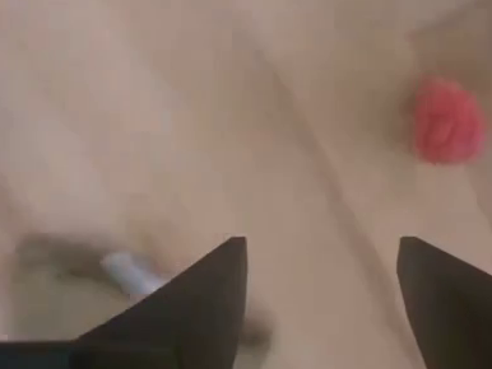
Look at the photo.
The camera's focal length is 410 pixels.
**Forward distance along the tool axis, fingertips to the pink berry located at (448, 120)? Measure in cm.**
Projected onto the approach axis, the distance from the fingertips to the pink berry located at (448, 120) comes to 4.8 cm.

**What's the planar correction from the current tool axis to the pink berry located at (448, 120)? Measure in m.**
Aligning the claw with the pink berry located at (448, 120) in the end effector's frame takes 0.045 m right and 0.024 m up.

